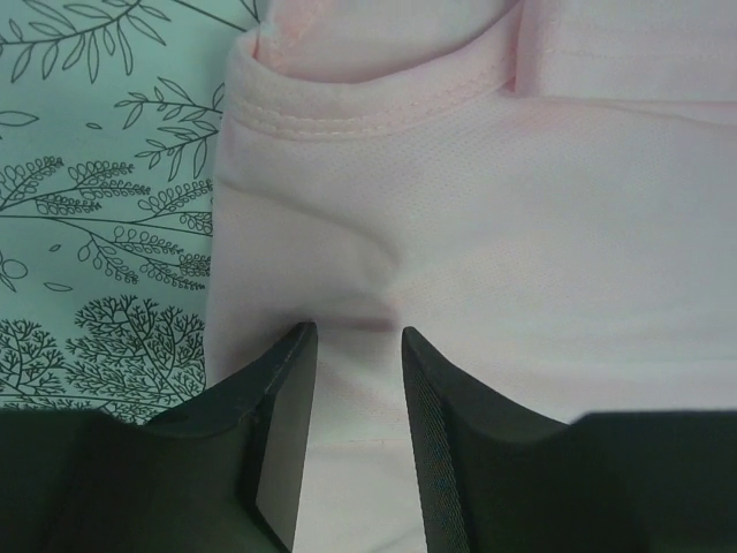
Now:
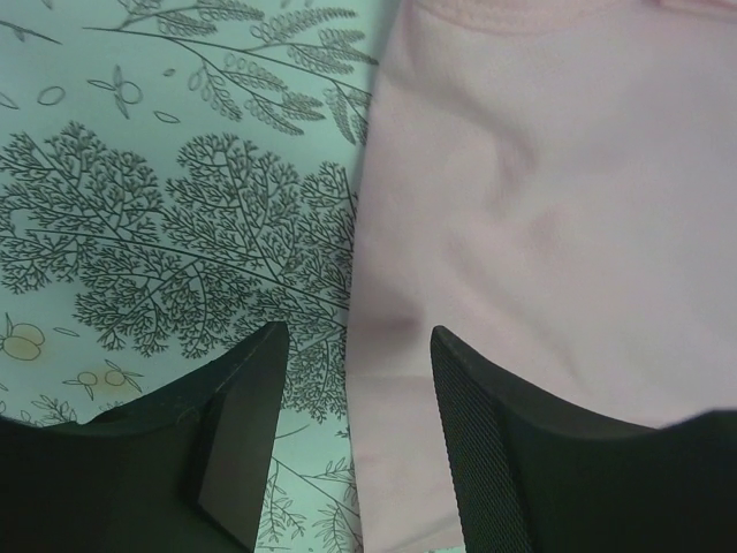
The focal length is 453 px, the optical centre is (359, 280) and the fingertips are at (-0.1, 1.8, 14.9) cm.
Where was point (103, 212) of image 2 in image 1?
[1, 374]
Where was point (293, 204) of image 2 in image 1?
[200, 347]
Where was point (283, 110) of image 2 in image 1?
[181, 269]
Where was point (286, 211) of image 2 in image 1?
[194, 353]
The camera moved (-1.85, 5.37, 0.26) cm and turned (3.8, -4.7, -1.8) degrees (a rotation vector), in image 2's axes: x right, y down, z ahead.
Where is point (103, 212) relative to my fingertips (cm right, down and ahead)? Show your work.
Same point in image 1: (1, 374)
Lens distortion: small
With the camera's turn undone = (1, 374) rotated by (-3.8, 4.7, 1.8) degrees = (50, 389)
Shift in y = 389 − 212 = 177 px
Pixels from centre = 389 − 280 = 109 px
Depth = (focal length × move down − pixels from centre × move ahead) ÷ shift = (453 × 5.37 − 109 × 0.26) ÷ 177 = (2432.61 − 28.34) ÷ 177 = 2404.27 ÷ 177 = 13.6 cm
Right of the camera = (x − centre x) × depth ÷ focal length = (103 − 359) × 13.6 ÷ 453 = -7.7 cm
Down from the camera = (y − centre y) × depth ÷ focal length = (212 − 280) × 13.6 ÷ 453 = -2.0 cm
From the fingertips = (right, down, depth) − fingertips = (-7.7, -2.0, 13.6) − (-0.1, 1.8, 14.9) = (-7.6, -3.8, -1.3) cm
Between the fingers? no
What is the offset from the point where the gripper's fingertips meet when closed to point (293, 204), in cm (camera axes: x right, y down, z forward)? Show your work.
Same point in image 1: (200, 347)
Lens distortion: small
With the camera's turn undone = (200, 347) rotated by (-3.8, 4.7, 1.8) degrees = (237, 372)
Shift in y = 372 − 204 = 168 px
Pixels from centre = 372 − 280 = 92 px
Depth = (focal length × move down − pixels from centre × move ahead) ÷ shift = (453 × 5.37 − 92 × 0.26) ÷ 168 = (2432.61 − 23.92) ÷ 168 = 2408.69 ÷ 168 = 14.3 cm
Right of the camera = (x − centre x) × depth ÷ focal length = (293 − 359) × 14.3 ÷ 453 = -2.1 cm
Down from the camera = (y − centre y) × depth ÷ focal length = (204 − 280) × 14.3 ÷ 453 = -2.4 cm
From the fingertips = (right, down, depth) − fingertips = (-2.1, -2.4, 14.3) − (-0.1, 1.8, 14.9) = (-2.0, -4.2, -0.6) cm
Between the fingers? no
